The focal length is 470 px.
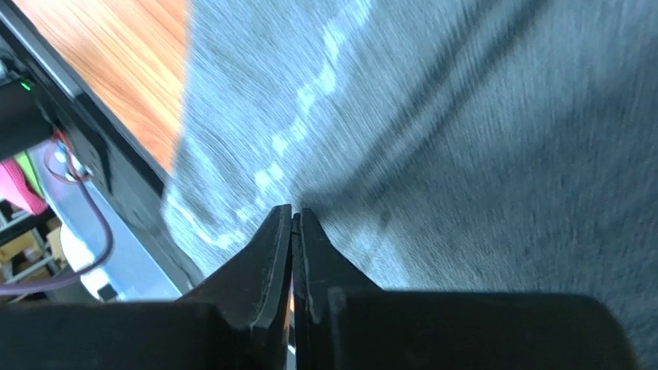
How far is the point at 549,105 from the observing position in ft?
0.332

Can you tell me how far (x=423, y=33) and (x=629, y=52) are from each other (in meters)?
0.042

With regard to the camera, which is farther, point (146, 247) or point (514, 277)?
point (146, 247)

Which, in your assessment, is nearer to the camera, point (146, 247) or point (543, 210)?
point (543, 210)

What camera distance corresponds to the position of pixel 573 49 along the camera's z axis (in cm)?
9.3

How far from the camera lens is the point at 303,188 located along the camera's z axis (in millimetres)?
162

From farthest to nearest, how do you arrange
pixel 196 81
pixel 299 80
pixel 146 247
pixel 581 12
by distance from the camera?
pixel 146 247, pixel 196 81, pixel 299 80, pixel 581 12

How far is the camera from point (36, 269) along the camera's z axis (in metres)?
4.143

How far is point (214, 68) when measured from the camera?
162mm

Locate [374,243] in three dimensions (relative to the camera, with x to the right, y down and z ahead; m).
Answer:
(0.014, 0.019, 0.154)

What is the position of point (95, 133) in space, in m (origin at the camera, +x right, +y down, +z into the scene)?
(-0.183, -0.040, 0.351)

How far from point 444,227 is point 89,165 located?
0.349 metres

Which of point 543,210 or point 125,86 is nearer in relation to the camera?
point 543,210

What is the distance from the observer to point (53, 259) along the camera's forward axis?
13.546 ft

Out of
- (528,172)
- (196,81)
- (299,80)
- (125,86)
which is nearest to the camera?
(528,172)

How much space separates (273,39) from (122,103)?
174 mm

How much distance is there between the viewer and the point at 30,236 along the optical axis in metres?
4.009

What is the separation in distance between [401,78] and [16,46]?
0.400 meters

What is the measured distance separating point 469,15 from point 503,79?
0.051 ft

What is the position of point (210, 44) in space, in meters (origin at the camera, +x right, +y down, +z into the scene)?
(-0.041, -0.049, 0.158)

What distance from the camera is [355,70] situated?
0.427ft

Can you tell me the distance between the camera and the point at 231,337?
0.043 m
